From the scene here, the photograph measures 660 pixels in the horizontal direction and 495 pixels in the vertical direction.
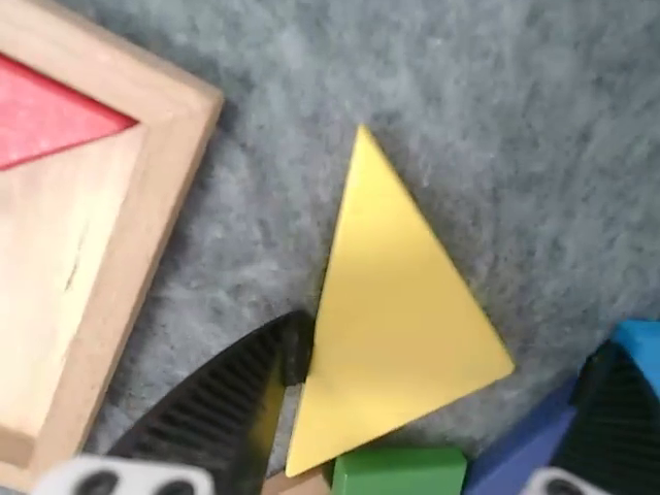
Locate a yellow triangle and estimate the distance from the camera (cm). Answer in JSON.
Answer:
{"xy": [397, 320], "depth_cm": 10.6}

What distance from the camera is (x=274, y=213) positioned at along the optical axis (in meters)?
0.102

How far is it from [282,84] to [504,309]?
0.072 metres

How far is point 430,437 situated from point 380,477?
1.8 cm

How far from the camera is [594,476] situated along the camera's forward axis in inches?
2.96

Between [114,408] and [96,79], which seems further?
[114,408]

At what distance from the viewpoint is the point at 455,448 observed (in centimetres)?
13.1

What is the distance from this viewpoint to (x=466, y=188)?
0.325 ft

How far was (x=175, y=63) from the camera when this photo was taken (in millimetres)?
89

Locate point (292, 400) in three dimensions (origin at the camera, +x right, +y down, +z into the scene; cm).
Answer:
(-0.9, 4.2, 12.4)

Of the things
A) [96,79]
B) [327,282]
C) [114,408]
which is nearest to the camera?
[96,79]

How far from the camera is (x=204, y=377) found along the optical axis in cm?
9.4

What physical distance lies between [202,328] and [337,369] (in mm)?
34

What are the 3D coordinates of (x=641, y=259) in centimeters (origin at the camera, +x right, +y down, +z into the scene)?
(7.1, 0.4, 10.6)

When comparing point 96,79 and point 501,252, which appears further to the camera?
point 501,252

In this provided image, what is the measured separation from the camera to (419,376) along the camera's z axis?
0.367 feet

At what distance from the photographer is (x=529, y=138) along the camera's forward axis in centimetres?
9.5

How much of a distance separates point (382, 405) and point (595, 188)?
0.227ft
